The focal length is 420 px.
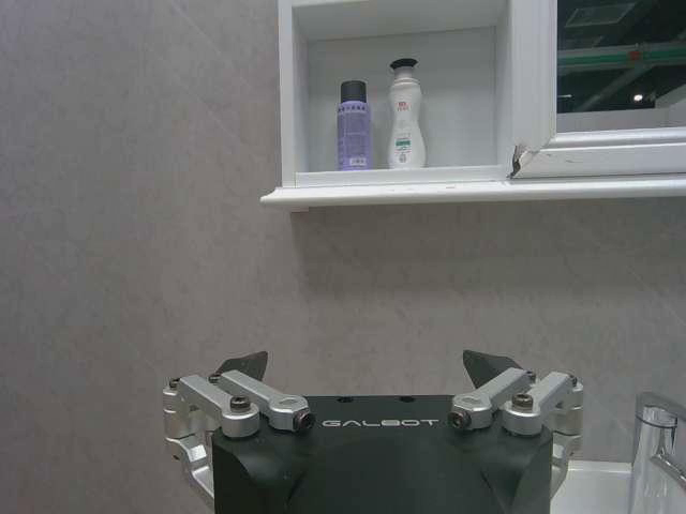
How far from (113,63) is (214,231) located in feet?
1.021

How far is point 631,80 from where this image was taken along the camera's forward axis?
0.531 meters

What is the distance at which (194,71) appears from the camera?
64.2 cm

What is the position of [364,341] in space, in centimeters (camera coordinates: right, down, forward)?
(2.9, 11.6, 62.4)

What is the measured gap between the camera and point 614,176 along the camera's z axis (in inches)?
19.32

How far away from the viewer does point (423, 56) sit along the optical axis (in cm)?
61.4

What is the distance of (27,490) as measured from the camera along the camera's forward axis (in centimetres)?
70.0

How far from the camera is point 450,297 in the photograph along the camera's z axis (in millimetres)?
608

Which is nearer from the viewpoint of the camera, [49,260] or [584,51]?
[584,51]

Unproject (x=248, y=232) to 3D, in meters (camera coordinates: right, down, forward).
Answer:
(-0.147, -0.045, 0.639)

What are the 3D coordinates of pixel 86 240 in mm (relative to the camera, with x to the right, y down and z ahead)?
(-414, -35, 669)

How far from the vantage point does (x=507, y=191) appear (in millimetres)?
498

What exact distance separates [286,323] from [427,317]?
20.9 centimetres

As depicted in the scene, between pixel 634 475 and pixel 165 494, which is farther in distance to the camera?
pixel 165 494

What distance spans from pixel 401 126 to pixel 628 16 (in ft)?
1.020

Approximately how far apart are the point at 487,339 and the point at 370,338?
16.8 centimetres

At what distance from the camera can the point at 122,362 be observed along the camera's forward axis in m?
0.671

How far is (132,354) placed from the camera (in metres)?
0.669

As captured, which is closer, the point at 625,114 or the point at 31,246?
the point at 625,114

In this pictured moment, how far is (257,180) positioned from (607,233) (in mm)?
504

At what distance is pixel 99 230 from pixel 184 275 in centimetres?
16.0
